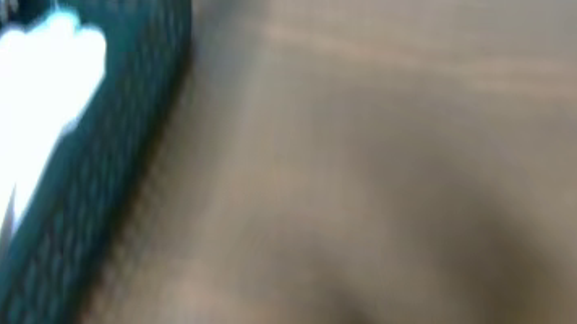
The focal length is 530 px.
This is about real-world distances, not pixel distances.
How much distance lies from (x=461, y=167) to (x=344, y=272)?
9.7cm

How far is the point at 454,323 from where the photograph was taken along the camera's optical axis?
247 millimetres

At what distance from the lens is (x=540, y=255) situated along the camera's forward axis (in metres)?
0.266

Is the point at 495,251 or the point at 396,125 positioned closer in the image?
the point at 495,251

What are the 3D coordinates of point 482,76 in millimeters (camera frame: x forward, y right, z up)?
(338, 129, 57)

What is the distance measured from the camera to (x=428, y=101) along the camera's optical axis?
326 millimetres

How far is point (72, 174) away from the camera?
0.710 feet

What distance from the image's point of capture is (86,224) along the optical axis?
249 millimetres

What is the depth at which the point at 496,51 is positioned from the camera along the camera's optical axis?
35.2 cm

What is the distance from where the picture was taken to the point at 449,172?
0.296m

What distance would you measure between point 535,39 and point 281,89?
0.188 m

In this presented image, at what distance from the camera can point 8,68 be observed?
0.313 metres

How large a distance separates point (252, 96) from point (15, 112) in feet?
0.405

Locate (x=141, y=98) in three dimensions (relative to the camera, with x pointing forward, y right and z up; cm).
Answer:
(28.3, -7.3, 3.2)

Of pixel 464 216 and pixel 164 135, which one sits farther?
pixel 164 135

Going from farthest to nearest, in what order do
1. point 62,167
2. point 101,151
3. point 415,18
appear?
point 415,18 → point 101,151 → point 62,167

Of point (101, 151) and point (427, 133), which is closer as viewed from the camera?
point (101, 151)

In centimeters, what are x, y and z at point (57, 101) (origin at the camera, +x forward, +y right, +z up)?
(30.5, -12.1, 3.2)

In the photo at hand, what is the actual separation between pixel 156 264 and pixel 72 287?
3.7 cm

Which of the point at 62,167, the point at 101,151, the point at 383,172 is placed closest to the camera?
the point at 62,167

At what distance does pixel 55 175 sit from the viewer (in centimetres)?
20.0

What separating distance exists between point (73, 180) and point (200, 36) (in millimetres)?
160

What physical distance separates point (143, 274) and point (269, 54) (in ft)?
0.521
